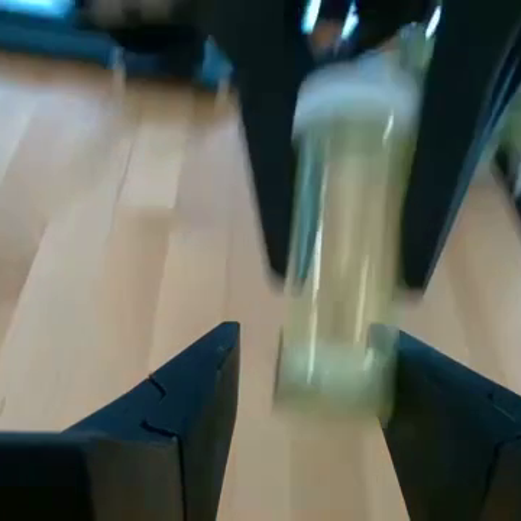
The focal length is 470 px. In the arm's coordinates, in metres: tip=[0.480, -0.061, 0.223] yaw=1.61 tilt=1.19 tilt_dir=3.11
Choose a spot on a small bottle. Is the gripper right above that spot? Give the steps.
Small bottle: pixel (358, 94)
Spot straight below the gripper: (307, 347)
Offset right in the picture ≈ 0.001 m
Offset up in the picture ≈ 0.029 m
Picture right, in the arm's axes = (cos(yaw), sin(yaw)) = (cos(1.61), sin(1.61)) = (-0.039, 0.999)
Picture up, in the arm's axes = (-sin(yaw), cos(yaw)) = (-0.999, -0.039)
Move = offset right * picture right + offset up * picture up = 0.001 * (-0.039, 0.999) + 0.029 * (-0.999, -0.039) = (-0.029, 0.000) m
Goal = tip + move = (0.480, -0.061) + (-0.029, 0.000) = (0.451, -0.061) m
Length of the move = sqrt((-0.029)^2 + 0.000^2) = 0.029 m
Lined up (within 0.02 m)? 0.029 >= 0.02, so no
